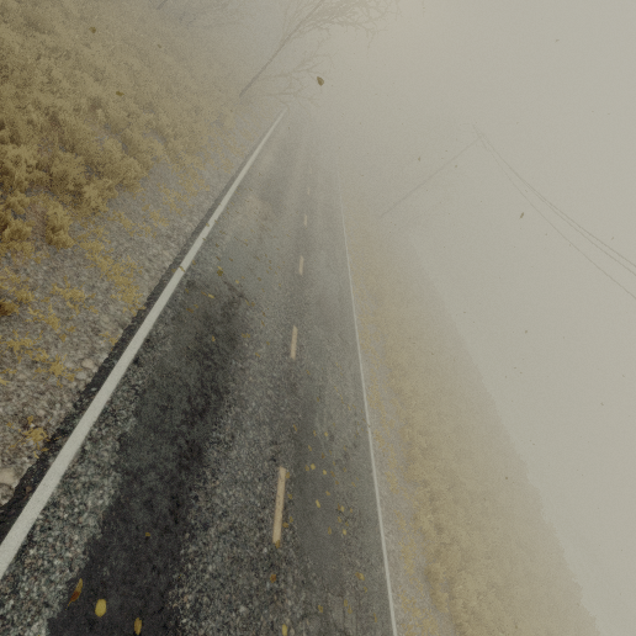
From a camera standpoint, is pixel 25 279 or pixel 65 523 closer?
pixel 65 523

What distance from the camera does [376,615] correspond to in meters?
7.57

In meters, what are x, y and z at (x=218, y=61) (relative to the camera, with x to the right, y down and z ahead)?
(-5.70, -14.71, 23.40)

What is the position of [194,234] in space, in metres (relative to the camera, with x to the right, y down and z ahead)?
(-3.36, -2.24, 10.83)

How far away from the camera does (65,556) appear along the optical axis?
14.1ft

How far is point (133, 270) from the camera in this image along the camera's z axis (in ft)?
26.3

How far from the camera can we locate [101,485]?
503cm

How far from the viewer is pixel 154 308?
7.81 metres

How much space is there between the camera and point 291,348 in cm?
1099

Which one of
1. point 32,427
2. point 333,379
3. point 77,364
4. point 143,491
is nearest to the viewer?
point 32,427

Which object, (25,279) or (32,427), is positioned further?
(25,279)

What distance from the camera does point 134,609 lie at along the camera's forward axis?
4.45 m

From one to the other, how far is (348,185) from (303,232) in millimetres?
23947

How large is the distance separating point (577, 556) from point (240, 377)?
33.1 meters

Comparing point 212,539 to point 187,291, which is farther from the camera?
point 187,291

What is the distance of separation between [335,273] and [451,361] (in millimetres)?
15339

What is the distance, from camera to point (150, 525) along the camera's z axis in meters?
5.17

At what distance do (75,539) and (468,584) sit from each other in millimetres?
11060

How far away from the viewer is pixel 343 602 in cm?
702

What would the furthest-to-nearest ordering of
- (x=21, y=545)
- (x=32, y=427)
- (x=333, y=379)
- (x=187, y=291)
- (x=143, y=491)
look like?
(x=333, y=379)
(x=187, y=291)
(x=143, y=491)
(x=32, y=427)
(x=21, y=545)
